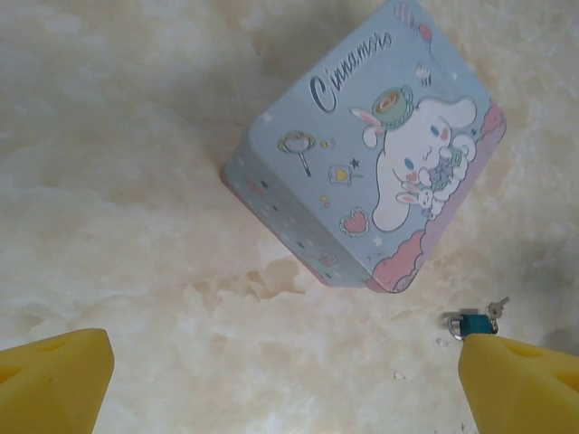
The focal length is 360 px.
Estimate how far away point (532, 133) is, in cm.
39.6
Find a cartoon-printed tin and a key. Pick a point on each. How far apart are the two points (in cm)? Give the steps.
Cartoon-printed tin: at (358, 167), depth ≈ 20.5 cm
Key: at (495, 307), depth ≈ 33.0 cm
Gap in the image plane ≈ 19.2 cm
Depth gap = 33.0 - 20.5 = 12.5 cm
Distance = sqrt(gap in the image plane^2 + depth gap^2) = sqrt(19.2^2 + 12.5^2) = 22.9 cm
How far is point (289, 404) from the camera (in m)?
0.244
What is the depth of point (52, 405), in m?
0.072
